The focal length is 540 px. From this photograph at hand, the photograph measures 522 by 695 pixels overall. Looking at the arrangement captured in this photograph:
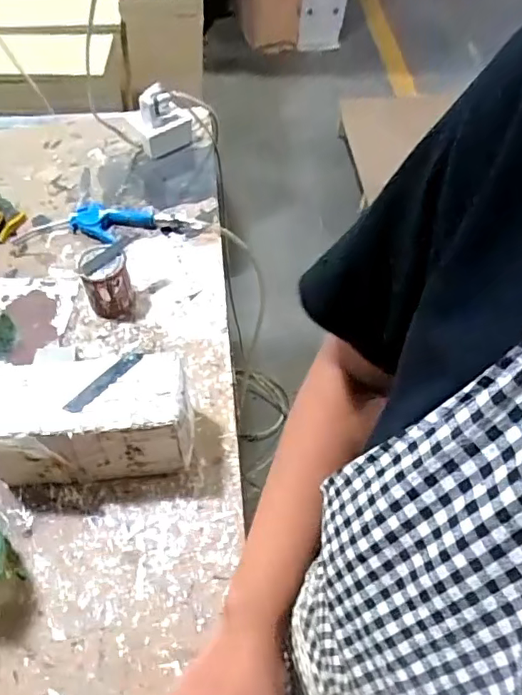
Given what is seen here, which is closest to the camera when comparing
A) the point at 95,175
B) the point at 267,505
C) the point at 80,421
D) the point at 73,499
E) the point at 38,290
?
the point at 267,505

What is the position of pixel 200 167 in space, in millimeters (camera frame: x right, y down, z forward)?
(-113, -296, 1005)

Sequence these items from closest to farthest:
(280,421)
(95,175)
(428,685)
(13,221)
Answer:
1. (428,685)
2. (13,221)
3. (95,175)
4. (280,421)

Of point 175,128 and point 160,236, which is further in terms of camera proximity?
point 175,128

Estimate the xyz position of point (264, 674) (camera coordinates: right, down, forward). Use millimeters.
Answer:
(4, 248, 372)

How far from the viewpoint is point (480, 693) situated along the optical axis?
21.2 centimetres

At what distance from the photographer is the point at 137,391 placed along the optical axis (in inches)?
21.68

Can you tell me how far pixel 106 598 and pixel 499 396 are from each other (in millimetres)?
449

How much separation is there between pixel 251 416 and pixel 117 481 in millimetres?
1043

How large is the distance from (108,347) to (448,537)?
0.60 metres

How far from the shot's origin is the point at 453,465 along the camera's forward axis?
0.23 meters

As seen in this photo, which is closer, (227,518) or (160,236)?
(227,518)

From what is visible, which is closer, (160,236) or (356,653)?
(356,653)

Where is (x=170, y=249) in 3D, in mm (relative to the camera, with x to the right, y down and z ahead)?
(-146, -144, 875)

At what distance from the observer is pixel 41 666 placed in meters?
0.46

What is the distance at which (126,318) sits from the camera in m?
0.78

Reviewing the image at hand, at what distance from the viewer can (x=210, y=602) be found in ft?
1.66

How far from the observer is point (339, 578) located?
26.6 centimetres

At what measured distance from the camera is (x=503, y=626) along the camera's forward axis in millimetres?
208

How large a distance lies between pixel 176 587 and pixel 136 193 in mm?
694

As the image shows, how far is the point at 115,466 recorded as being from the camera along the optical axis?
573 mm

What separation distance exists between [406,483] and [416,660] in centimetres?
8.1

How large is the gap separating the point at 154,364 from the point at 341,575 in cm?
36.2
